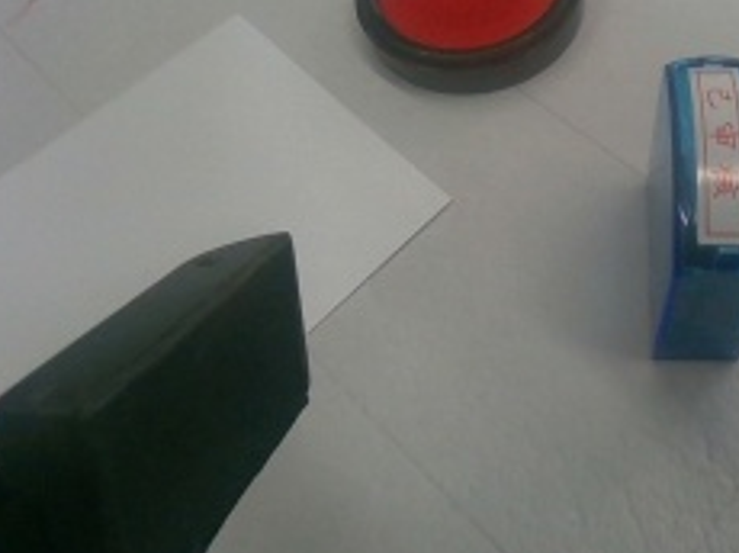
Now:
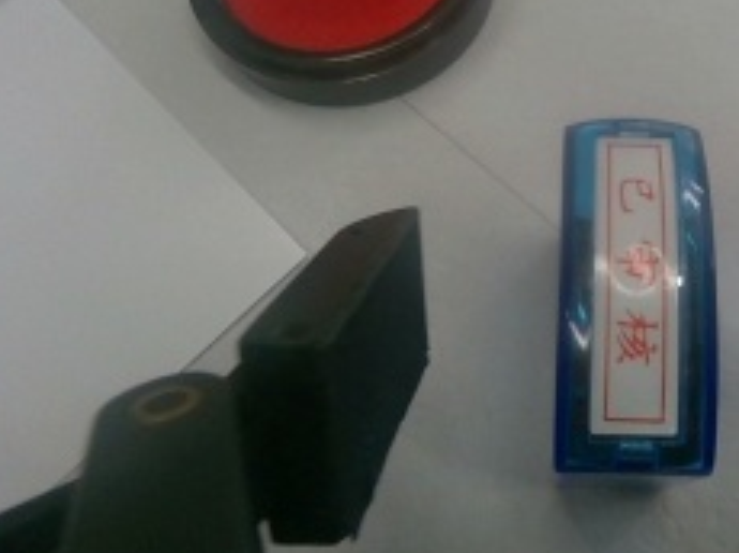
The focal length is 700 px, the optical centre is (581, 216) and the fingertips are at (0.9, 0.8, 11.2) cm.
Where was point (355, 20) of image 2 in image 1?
[482, 27]
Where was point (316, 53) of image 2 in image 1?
[454, 51]
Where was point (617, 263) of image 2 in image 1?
[709, 137]
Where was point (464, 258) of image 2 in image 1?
[574, 200]
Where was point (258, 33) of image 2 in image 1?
[410, 37]
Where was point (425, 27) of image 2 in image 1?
[537, 30]
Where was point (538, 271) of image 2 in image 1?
[629, 208]
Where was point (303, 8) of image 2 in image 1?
[444, 19]
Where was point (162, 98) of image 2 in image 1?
[334, 90]
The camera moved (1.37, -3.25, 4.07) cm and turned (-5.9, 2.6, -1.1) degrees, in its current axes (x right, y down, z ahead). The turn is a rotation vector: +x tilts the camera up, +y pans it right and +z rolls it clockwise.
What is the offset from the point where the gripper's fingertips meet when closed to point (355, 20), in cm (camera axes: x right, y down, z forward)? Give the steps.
In image 1: (482, 27)
Lens distortion: small
Corrected for the turn = (482, 27) rotated by (5.9, -2.6, 1.1) degrees = (450, -57)
Parallax in x = 450 - 355 = 95 px
Pixels from centre = 450 - 581 = -131 px
Depth = (focal length · move right - pixels from centre · move ahead) / parallax = (700 · 1.37 - (-131) · 4.07) / 95 = (959 - (-533.17)) / 95 = 1492.17 / 95 = 15.7 cm
Right of the camera = (x - centre x) · depth / focal length = (355 - 581) · 15.7 / 700 = -5.1 cm
Down from the camera = (y - centre y) · depth / focal length = (20 - 216) · 15.7 / 700 = -4.4 cm
Offset = (right, down, depth) - fingertips = (-5.1, -4.4, 15.7) - (0.9, 0.8, 11.2) = (-6.0, -5.2, 4.5) cm
Between the fingers? no
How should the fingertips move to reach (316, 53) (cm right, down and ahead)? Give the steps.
In image 1: (454, 51)
Lens distortion: small
Corrected for the turn = (454, 51) rotated by (5.9, -2.6, 1.1) degrees = (420, -32)
Parallax in x = 420 - 316 = 104 px
Pixels from centre = 420 - 581 = -161 px
Depth = (focal length · move right - pixels from centre · move ahead) / parallax = (700 · 1.37 - (-161) · 4.07) / 104 = (959 - (-655.27)) / 104 = 1614.27 / 104 = 15.5 cm
Right of the camera = (x - centre x) · depth / focal length = (316 - 581) · 15.5 / 700 = -5.9 cm
Down from the camera = (y - centre y) · depth / focal length = (53 - 216) · 15.5 / 700 = -3.6 cm
Offset = (right, down, depth) - fingertips = (-5.9, -3.6, 15.5) - (0.9, 0.8, 11.2) = (-6.8, -4.4, 4.3) cm
Between the fingers? no
